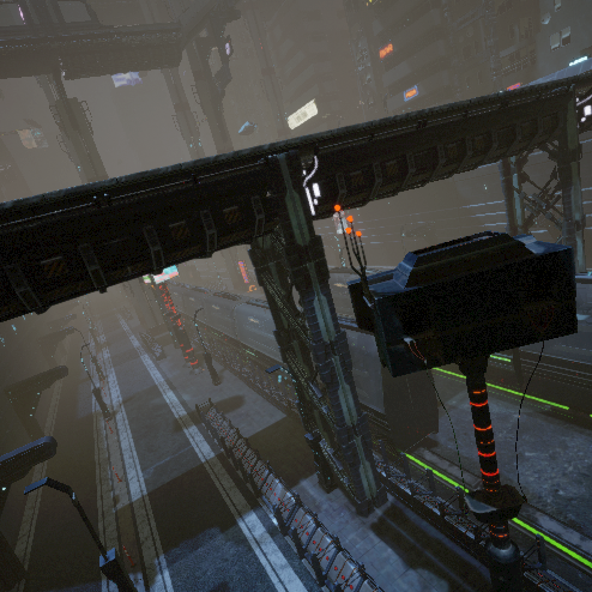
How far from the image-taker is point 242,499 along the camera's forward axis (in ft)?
50.5

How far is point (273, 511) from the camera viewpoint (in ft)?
42.2

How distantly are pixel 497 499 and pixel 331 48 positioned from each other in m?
75.3

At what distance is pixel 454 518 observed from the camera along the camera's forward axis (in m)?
11.4

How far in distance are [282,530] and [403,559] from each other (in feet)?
13.5

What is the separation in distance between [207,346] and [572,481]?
2697 centimetres

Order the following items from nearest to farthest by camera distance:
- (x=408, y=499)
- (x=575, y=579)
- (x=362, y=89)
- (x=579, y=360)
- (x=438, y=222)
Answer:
(x=575, y=579) → (x=408, y=499) → (x=579, y=360) → (x=438, y=222) → (x=362, y=89)

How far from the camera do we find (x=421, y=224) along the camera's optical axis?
42047 mm

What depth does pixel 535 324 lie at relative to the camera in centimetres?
536

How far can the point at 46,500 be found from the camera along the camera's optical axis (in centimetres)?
1908

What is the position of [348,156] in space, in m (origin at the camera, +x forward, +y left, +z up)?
(10.70, -1.40, 3.74)

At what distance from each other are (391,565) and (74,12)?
68529 mm

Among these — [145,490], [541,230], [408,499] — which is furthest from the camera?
[541,230]

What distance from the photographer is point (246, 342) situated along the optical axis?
1149 inches

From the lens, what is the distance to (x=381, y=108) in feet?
185

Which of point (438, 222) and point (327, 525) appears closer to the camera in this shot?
point (327, 525)

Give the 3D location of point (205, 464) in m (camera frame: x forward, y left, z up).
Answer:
(18.43, 4.51, -8.40)

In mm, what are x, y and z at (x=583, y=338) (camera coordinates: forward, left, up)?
(16410, -12139, -1861)

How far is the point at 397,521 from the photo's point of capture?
1243 centimetres

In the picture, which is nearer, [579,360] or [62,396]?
[579,360]

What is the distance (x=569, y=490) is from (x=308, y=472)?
31.0 ft

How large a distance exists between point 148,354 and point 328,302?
34.1m
